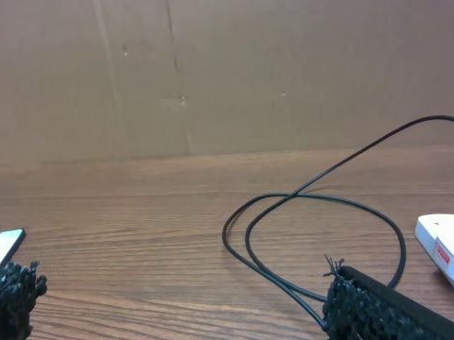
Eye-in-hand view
**So is the white plug left of the fingers, or right of them?**
Right.

**Would the gripper still be short of the white plug after advancing 4.3 in in the direction it points?**
Yep

